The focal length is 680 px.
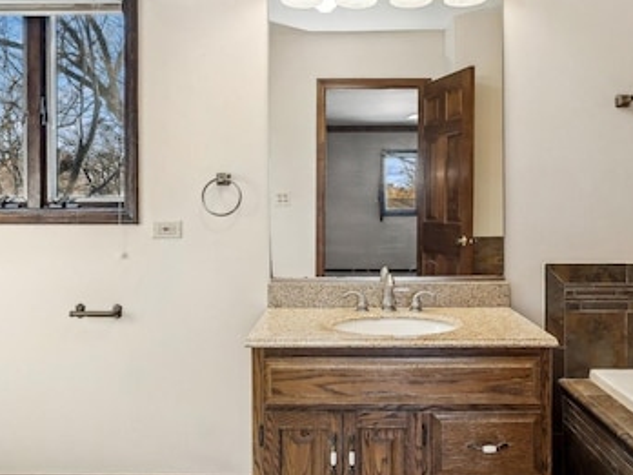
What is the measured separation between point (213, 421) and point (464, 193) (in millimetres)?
1370

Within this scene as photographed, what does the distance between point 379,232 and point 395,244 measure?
3.2 inches

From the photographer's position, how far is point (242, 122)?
2.74 meters

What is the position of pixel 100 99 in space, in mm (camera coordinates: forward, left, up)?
(2747, 896, 574)

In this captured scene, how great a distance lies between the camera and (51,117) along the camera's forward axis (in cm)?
276

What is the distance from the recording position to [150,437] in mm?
2733

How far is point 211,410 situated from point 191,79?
1.36m

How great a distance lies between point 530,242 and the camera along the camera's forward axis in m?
2.81

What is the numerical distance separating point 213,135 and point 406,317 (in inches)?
41.4

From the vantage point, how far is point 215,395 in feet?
9.03

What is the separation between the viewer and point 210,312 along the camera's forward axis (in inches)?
108

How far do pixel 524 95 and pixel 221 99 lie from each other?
1206mm

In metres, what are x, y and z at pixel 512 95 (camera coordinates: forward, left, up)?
(2.79, -0.76, 0.56)

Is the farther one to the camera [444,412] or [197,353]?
[197,353]

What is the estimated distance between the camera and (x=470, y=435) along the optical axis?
2.14 m

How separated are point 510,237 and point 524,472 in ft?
3.23

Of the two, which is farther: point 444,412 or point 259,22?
point 259,22

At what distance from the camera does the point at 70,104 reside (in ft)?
9.05

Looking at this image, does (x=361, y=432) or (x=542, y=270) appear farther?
(x=542, y=270)

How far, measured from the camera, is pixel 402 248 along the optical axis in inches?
108

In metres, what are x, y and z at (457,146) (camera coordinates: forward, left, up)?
(2.74, -0.55, 0.36)
